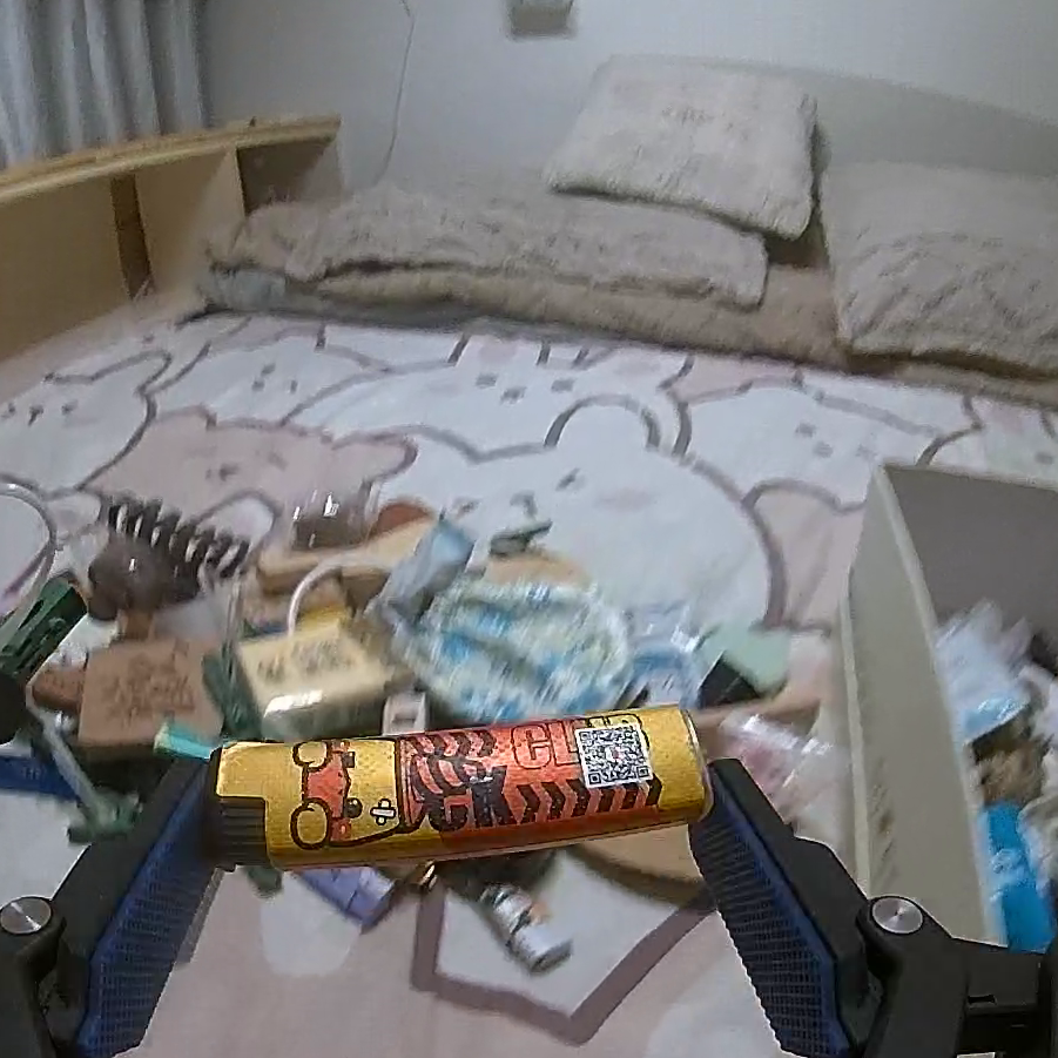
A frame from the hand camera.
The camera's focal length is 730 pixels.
In camera coordinates, the gold-and-red lighter has a depth of 0.102 m.
In camera coordinates, the pillows have a depth of 0.650 m.
In camera coordinates, the white container has a depth of 0.235 m.
The physical width of the gold-and-red lighter comes out to 0.019 m.
The real-world distance between the gold-and-red lighter seen at x=455, y=787 and the white container seen at x=889, y=711 is approximately 0.210 m.
